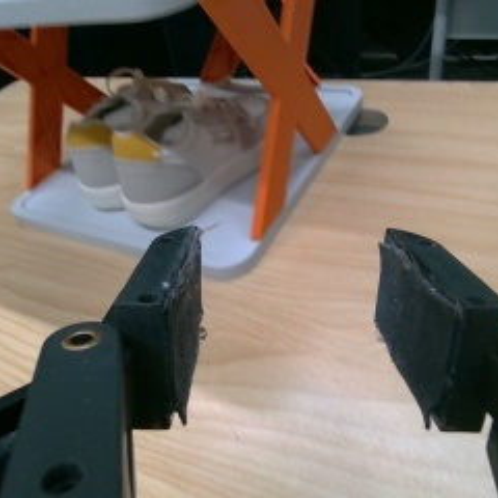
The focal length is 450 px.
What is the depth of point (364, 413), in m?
0.211
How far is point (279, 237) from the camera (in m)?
0.312
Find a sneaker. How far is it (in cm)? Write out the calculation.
Pixel: (191, 154)
Edges: (170, 106), (219, 195)
Span in pixels = √((219 - 170)² + (195 - 106)²) = 102 px
Actual span ≈ 7.1 cm
Distance = focal length · actual span / span in pixels = 450 · 7.1 / 102 = 31.3 cm
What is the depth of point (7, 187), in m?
0.436
